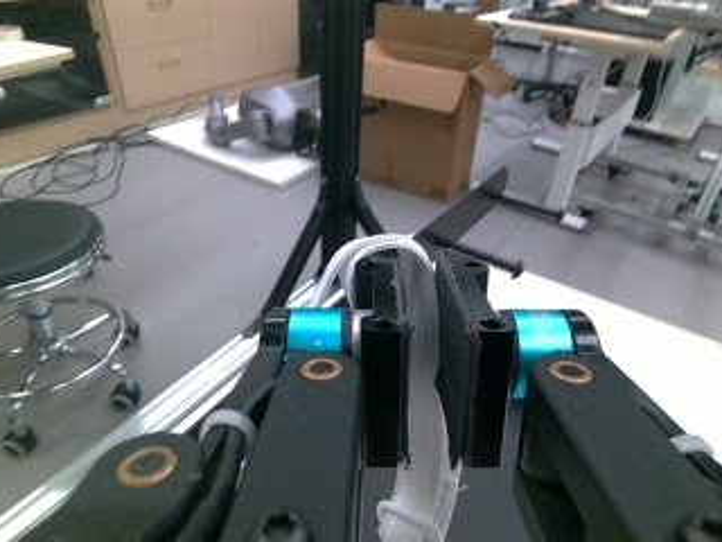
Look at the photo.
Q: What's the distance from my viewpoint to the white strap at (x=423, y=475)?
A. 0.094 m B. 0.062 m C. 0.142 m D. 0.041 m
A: A
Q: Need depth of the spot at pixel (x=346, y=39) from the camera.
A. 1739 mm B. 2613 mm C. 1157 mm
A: C
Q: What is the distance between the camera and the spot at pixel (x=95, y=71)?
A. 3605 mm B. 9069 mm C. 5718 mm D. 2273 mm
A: D
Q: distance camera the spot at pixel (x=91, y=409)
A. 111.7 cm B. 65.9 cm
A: A
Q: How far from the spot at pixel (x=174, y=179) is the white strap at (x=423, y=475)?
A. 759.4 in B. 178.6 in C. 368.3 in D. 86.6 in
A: D
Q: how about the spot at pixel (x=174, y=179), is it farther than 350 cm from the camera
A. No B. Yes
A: A
